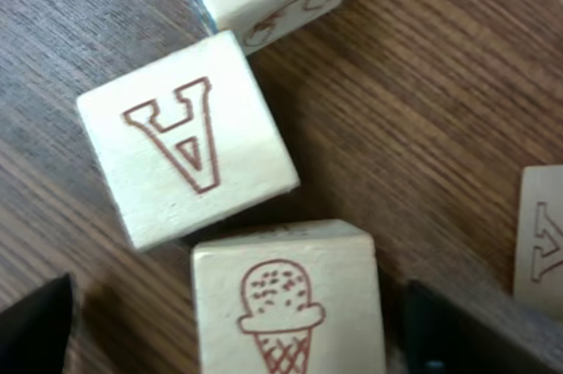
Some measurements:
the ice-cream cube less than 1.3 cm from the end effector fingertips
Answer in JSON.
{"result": false}

